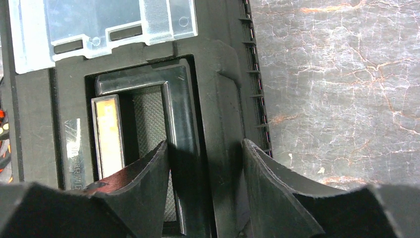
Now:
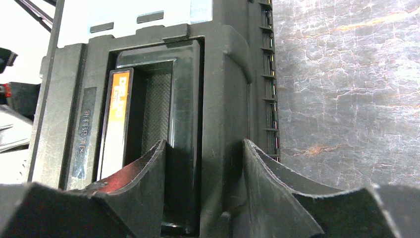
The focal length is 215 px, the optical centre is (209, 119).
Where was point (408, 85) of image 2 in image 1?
[348, 67]
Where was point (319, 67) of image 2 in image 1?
[284, 44]
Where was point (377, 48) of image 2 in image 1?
[329, 33]
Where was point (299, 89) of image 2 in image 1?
[266, 63]
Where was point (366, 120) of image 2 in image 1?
[318, 94]
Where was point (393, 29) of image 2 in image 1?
[341, 18]
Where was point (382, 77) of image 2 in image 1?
[331, 58]
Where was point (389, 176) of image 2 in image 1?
[331, 137]
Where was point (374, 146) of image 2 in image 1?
[323, 114]
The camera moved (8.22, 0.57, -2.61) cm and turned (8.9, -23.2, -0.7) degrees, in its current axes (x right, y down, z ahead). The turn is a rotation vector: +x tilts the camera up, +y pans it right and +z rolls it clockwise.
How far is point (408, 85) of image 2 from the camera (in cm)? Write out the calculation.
In image 1: (348, 67)
Lens distortion: small
Corrected for the turn = (348, 67) rotated by (-8.9, 23.2, 0.7) degrees = (520, 88)
Disparity in x = 520 - 408 = 112 px
Pixels from centre = 520 - 209 = 311 px
Depth = (focal length · move right - pixels from centre · move ahead) / disparity = (215 · 8.22 - 311 · (-2.61)) / 112 = (1767.3 - (-811.71)) / 112 = 2579.01 / 112 = 23.0 cm
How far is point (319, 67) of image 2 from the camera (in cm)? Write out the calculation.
In image 1: (284, 44)
Lens distortion: small
Corrected for the turn = (284, 44) rotated by (-8.9, 23.2, 0.7) degrees = (399, 67)
Disparity in x = 399 - 319 = 80 px
Pixels from centre = 399 - 209 = 190 px
Depth = (focal length · move right - pixels from centre · move ahead) / disparity = (215 · 8.22 - 190 · (-2.61)) / 80 = (1767.3 - (-495.9)) / 80 = 2263.2 / 80 = 28.3 cm
